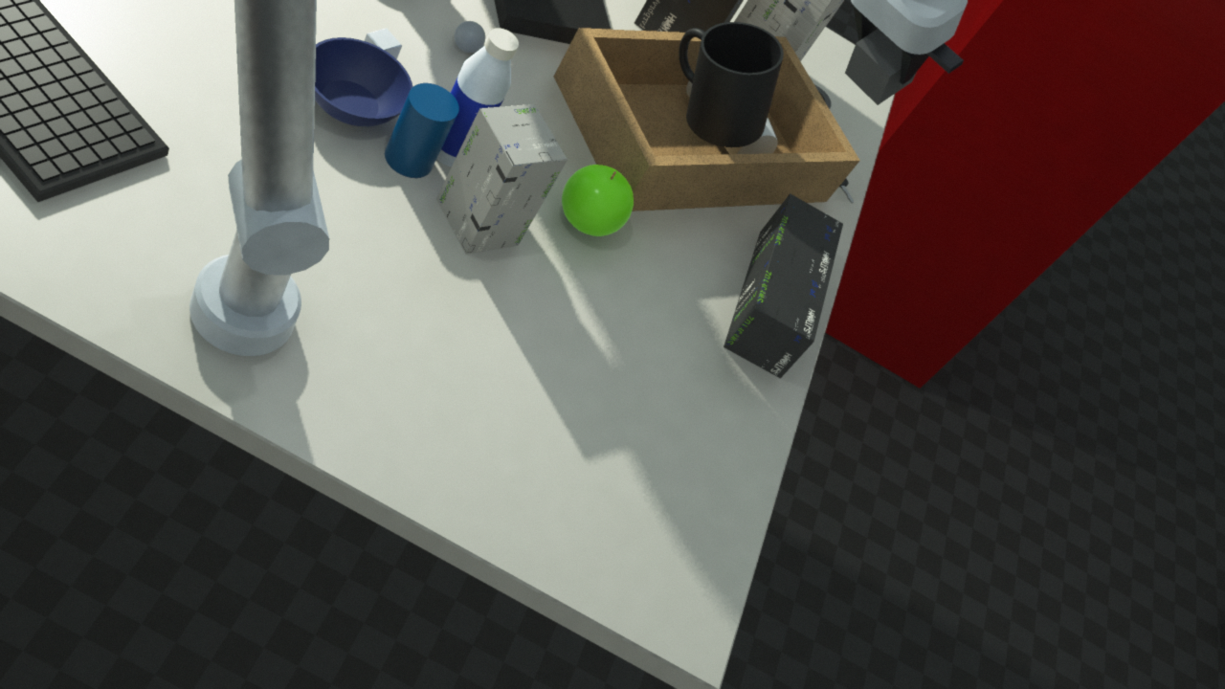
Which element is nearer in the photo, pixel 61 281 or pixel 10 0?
pixel 61 281

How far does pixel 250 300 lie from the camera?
42.72 inches

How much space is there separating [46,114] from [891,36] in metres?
0.728

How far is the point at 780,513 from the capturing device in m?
2.542

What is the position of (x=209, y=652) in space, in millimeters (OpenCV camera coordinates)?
(-589, 450, 1926)

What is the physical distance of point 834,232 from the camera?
1443mm

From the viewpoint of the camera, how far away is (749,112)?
4.660 ft

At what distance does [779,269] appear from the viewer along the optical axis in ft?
4.487

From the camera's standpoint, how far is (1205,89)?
7.420 ft

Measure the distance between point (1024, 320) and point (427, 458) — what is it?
2409mm

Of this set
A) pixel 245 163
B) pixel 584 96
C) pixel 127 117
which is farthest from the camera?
pixel 584 96

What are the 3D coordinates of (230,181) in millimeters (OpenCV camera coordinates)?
(-301, -128, 1037)

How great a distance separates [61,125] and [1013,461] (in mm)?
2271

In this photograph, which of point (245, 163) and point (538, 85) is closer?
point (245, 163)

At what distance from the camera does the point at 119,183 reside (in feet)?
3.836

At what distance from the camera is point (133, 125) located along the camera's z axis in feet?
3.908

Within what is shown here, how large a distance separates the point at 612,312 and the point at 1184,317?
8.845ft
